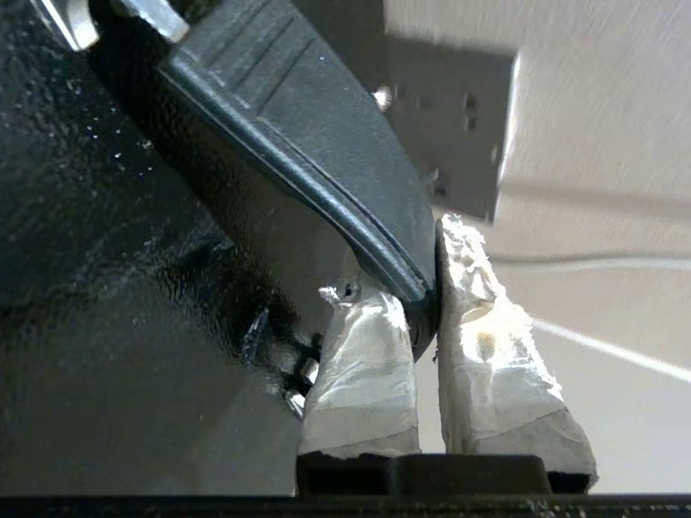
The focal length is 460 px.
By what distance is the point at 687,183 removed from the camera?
0.292 m

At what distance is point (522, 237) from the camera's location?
40.9cm

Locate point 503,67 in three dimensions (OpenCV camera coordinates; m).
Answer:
(0.094, -0.114, 0.270)

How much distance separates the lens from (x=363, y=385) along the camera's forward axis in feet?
0.274

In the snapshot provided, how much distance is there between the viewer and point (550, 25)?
9.28 inches

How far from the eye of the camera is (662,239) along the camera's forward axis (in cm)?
34.0

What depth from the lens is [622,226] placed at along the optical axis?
1.158 feet

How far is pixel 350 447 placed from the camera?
0.242 feet

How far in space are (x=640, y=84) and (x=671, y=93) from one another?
18mm

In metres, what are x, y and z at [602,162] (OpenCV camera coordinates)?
(0.178, -0.067, 0.309)

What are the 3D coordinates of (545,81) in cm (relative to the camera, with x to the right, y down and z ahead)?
(11.9, -10.6, 26.8)

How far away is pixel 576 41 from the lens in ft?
0.779

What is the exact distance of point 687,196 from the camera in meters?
0.300

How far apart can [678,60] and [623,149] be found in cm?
7.3
